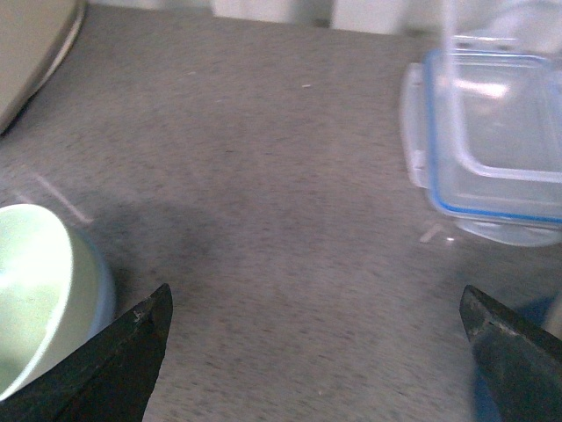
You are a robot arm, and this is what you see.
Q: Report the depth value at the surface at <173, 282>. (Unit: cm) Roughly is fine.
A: ~29 centimetres
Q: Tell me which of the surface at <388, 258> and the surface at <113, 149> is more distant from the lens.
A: the surface at <113, 149>
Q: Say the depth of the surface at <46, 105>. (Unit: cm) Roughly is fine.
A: ~38 centimetres
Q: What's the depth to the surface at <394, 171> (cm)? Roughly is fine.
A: ~32 centimetres
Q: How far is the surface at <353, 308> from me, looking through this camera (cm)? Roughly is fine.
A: ~27 centimetres
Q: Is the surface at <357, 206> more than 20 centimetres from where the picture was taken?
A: yes
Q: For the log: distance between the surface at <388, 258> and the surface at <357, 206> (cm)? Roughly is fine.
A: ~5 centimetres
